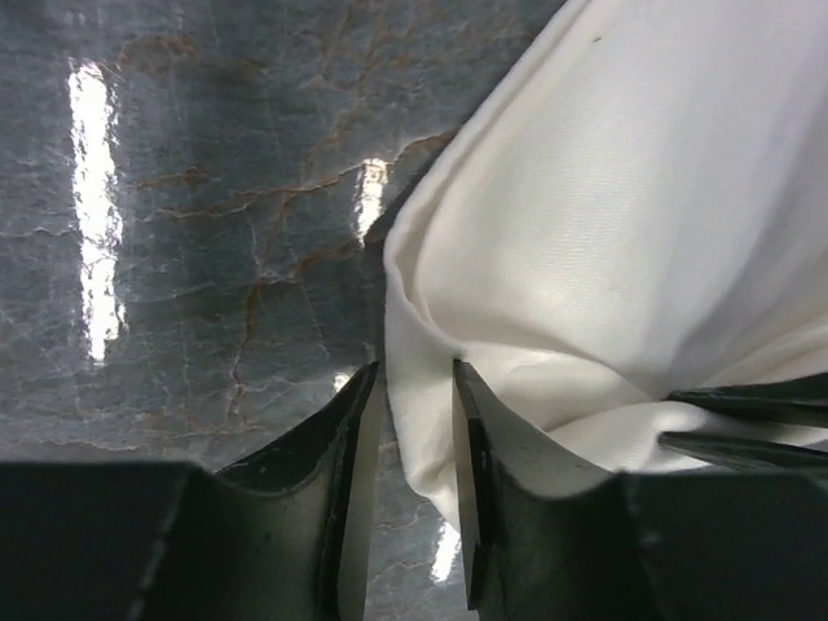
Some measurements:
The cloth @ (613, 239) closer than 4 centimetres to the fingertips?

Nope

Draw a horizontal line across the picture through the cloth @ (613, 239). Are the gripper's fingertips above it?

Nope

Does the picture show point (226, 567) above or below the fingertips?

Below

